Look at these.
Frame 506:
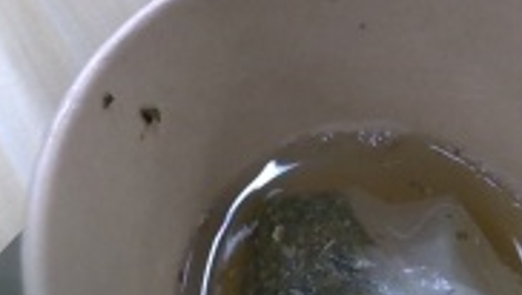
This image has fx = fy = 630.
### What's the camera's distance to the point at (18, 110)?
20.3 cm.

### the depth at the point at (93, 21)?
22.2 cm.

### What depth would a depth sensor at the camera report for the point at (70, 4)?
22.9 cm.

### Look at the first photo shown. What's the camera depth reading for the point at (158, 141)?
9.6 cm.

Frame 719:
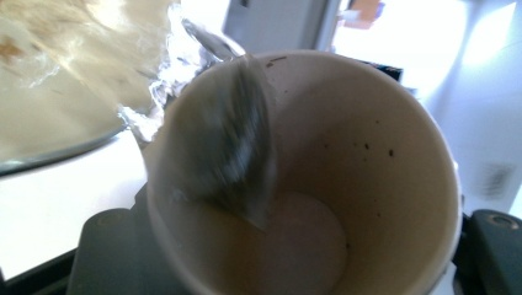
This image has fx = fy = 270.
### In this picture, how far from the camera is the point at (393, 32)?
222.1 cm.

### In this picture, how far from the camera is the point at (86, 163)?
24.5 cm.

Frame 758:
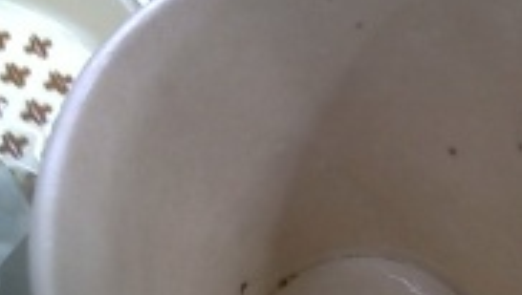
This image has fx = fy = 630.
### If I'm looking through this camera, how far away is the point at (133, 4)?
16.5 cm.

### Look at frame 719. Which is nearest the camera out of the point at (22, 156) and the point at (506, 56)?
The point at (22, 156).

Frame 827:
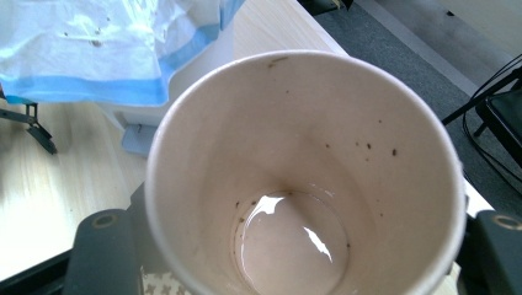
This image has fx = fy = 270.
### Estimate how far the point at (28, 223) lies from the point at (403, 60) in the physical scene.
164.6 cm.

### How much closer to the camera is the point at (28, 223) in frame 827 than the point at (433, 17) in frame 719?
178.8 cm.

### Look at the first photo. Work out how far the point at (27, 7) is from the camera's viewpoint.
23.1 cm.

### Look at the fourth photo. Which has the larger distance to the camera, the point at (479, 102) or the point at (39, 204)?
The point at (479, 102).

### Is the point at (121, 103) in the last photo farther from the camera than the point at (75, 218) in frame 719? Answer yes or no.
No.

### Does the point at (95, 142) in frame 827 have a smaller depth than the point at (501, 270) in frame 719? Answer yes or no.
No.

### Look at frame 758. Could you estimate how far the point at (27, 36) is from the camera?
17.9 cm.

